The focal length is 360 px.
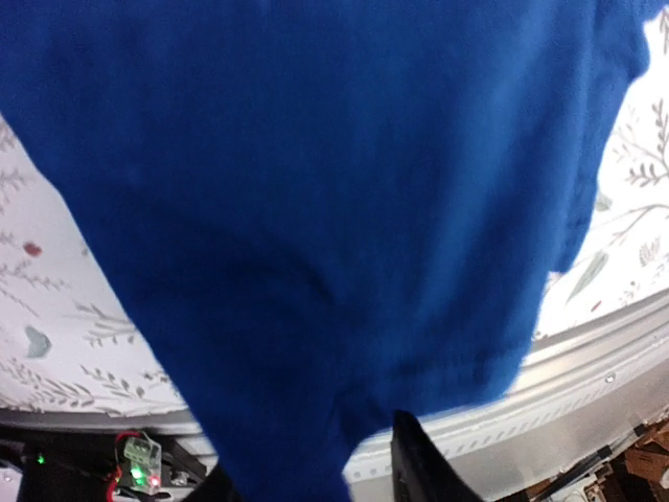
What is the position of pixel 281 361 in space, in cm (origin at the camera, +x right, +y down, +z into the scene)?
(-1.4, 3.2, 9.6)

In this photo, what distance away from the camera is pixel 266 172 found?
0.08 meters

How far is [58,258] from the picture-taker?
0.292 feet

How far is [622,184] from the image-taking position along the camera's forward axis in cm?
10.5

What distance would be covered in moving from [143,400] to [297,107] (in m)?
0.14

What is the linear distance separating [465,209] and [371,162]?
0.03 m

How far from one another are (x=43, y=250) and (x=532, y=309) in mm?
167

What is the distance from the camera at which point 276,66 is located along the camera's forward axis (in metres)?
0.07

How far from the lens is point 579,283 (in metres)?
0.13

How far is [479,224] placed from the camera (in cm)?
9.8

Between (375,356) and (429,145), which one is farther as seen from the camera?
(375,356)

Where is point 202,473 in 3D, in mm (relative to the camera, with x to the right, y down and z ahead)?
(-80, 141, 181)

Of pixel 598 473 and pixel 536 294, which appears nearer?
pixel 536 294

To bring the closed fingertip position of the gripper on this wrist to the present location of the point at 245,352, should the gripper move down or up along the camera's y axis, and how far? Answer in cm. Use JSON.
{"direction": "up", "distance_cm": 2.3}

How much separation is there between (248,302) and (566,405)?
272 mm

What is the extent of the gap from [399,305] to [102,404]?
146 mm

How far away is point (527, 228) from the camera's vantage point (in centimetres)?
9.8

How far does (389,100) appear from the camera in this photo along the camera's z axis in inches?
3.04

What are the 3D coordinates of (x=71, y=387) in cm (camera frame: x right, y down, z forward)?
(-12.1, 6.6, 12.6)

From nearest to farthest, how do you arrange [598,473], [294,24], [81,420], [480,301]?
[294,24] < [480,301] < [81,420] < [598,473]

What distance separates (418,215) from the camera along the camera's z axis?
0.09 metres

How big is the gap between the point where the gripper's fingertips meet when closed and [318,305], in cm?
3.6

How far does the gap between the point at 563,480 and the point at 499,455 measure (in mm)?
609

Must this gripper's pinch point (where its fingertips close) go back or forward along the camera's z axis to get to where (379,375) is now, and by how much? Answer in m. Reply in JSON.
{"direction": "forward", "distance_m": 0.021}

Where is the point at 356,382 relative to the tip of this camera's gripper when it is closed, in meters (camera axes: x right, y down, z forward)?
(0.008, -0.007, 0.019)

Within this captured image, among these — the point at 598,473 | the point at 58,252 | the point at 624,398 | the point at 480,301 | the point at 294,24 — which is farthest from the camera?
the point at 598,473

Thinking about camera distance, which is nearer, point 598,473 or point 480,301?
point 480,301
